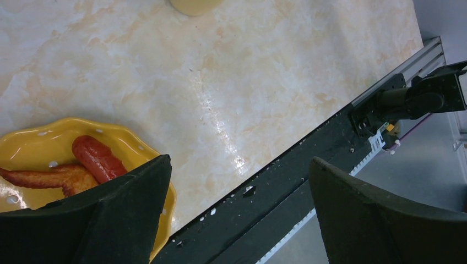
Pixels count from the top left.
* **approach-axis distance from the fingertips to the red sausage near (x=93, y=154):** 5.3 cm.
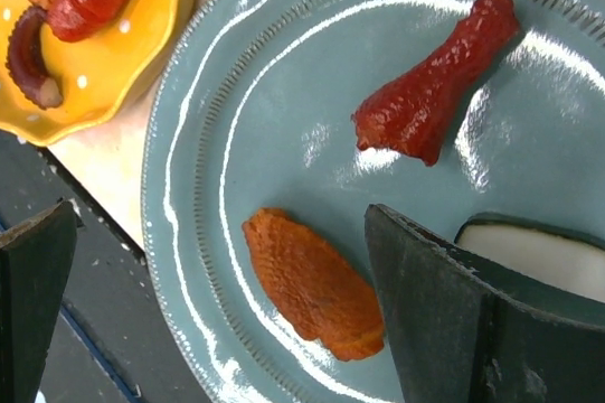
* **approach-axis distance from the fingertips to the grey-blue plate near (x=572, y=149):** 1.4 cm.
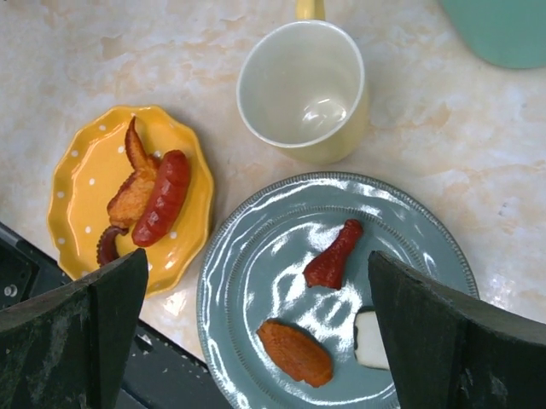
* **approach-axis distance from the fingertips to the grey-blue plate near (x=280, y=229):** 10.7 cm.
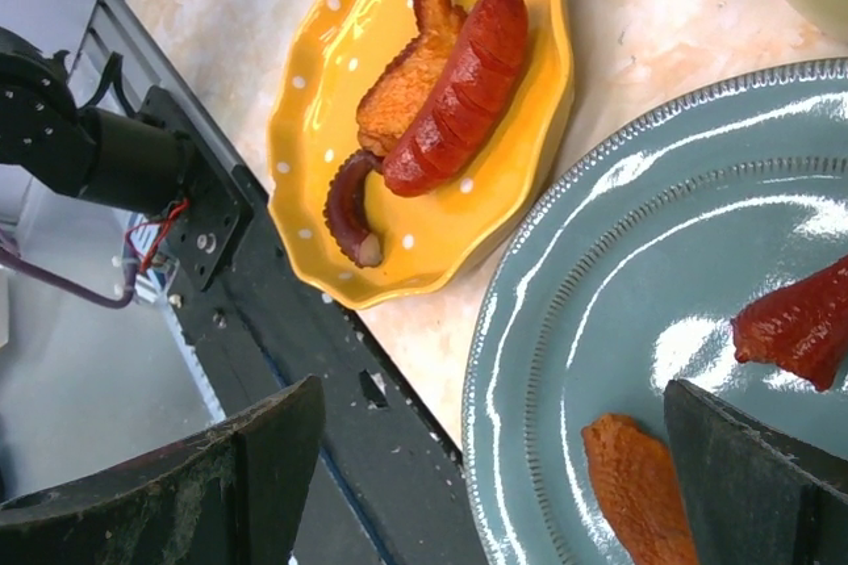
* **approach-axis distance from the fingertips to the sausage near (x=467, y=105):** 13.1 cm.
